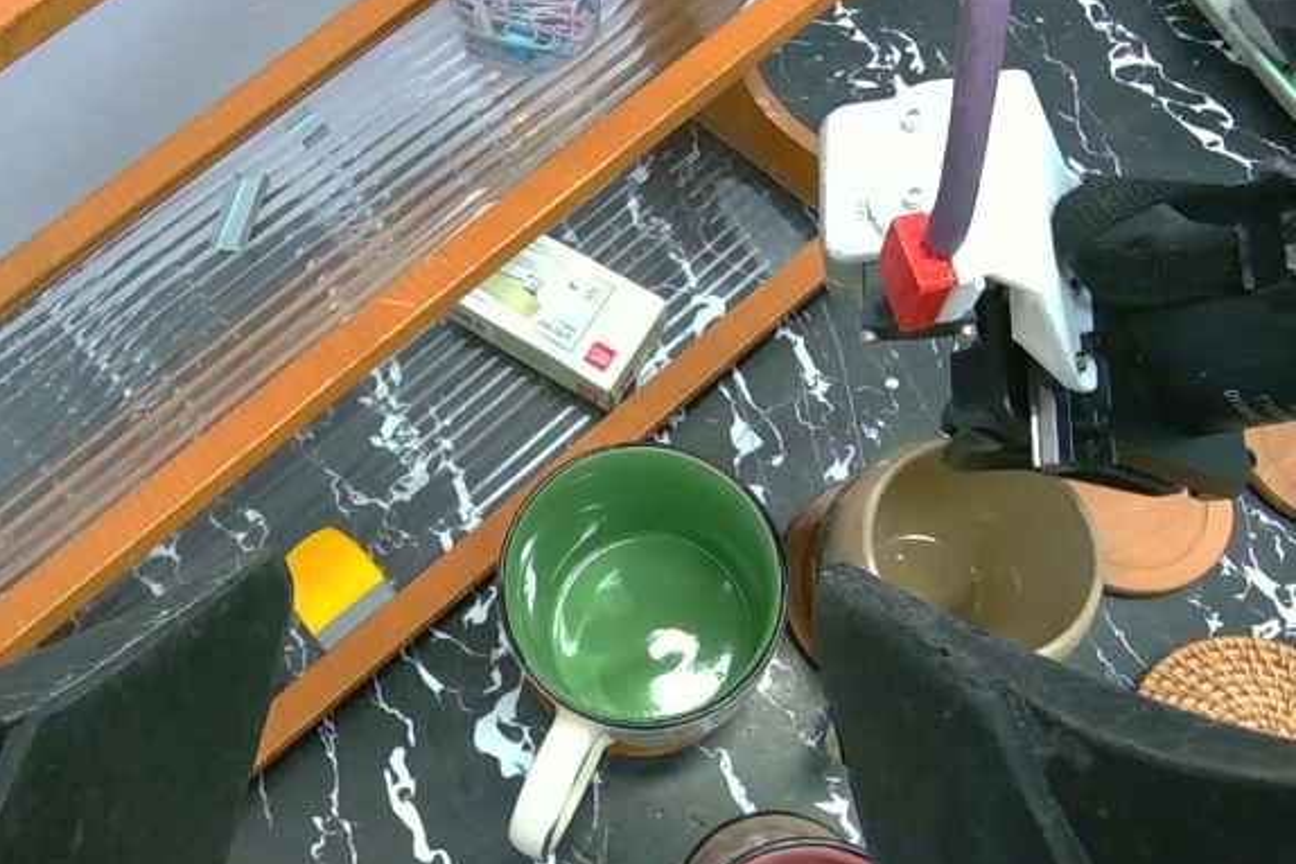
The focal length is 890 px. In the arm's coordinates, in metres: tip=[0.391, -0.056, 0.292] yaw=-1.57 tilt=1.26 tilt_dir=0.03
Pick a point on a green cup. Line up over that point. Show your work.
Green cup: pixel (642, 589)
Going straight down, the gripper lands at: (606, 702)
Offset right in the image ≈ 0.011 m
Offset up in the image ≈ 0.062 m
Image right, in the arm's axes = (cos(yaw), sin(yaw)) = (cos(-1.57), sin(-1.57)) = (0.001, -1.000)
Image up, in the arm's axes = (-sin(yaw), cos(yaw)) = (1.000, 0.001)
Move = offset right * image right + offset up * image up = 0.011 * (0.001, -1.000) + 0.062 * (1.000, 0.001) = (0.062, -0.011) m
Target = tip + move = (0.391, -0.056) + (0.062, -0.011) = (0.453, -0.067) m
Length of the move = sqrt(0.062^2 + (-0.011)^2) = 0.063 m
Lined up before moving (within 0.02 m)? 0.063 >= 0.02, so no
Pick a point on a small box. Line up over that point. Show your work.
Small box: pixel (558, 319)
Going straight down, the gripper lands at: (606, 702)
Offset right in the image ≈ -0.025 m
Offset up in the image ≈ 0.194 m
Image right, in the arm's axes = (cos(yaw), sin(yaw)) = (cos(-1.57), sin(-1.57)) = (0.001, -1.000)
Image up, in the arm's axes = (-sin(yaw), cos(yaw)) = (1.000, 0.001)
Move = offset right * image right + offset up * image up = -0.025 * (0.001, -1.000) + 0.194 * (1.000, 0.001) = (0.194, 0.025) m
Target = tip + move = (0.391, -0.056) + (0.194, 0.025) = (0.585, -0.031) m
Length of the move = sqrt(0.194^2 + 0.025^2) = 0.196 m
Lined up before moving (within 0.02 m)? 0.196 >= 0.02, so no
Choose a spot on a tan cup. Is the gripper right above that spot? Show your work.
Tan cup: pixel (981, 549)
Going straight down, the gripper lands at: (606, 702)
Offset right in the image ≈ 0.152 m
Offset up in the image ≈ 0.067 m
Image right, in the arm's axes = (cos(yaw), sin(yaw)) = (cos(-1.57), sin(-1.57)) = (0.001, -1.000)
Image up, in the arm's axes = (-sin(yaw), cos(yaw)) = (1.000, 0.001)
Move = offset right * image right + offset up * image up = 0.152 * (0.001, -1.000) + 0.067 * (1.000, 0.001) = (0.067, -0.152) m
Target = tip + move = (0.391, -0.056) + (0.067, -0.152) = (0.458, -0.208) m
Length of the move = sqrt(0.067^2 + (-0.152)^2) = 0.166 m
Lined up (within 0.02 m)? 0.166 >= 0.02, so no
